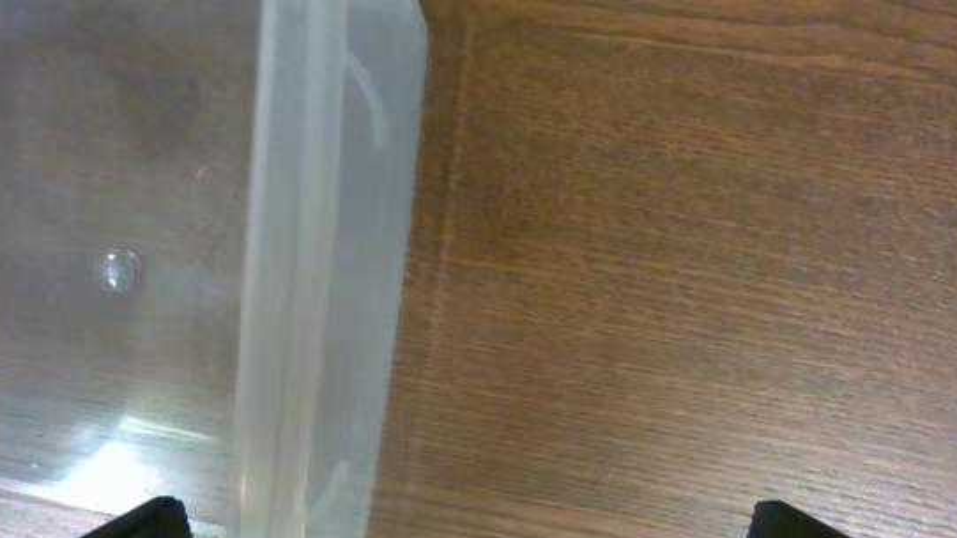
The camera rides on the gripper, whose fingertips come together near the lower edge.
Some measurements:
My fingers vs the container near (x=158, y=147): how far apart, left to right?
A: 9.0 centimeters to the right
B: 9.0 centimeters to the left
B
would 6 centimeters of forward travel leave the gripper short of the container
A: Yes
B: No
A
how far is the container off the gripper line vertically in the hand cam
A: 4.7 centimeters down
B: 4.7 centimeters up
B
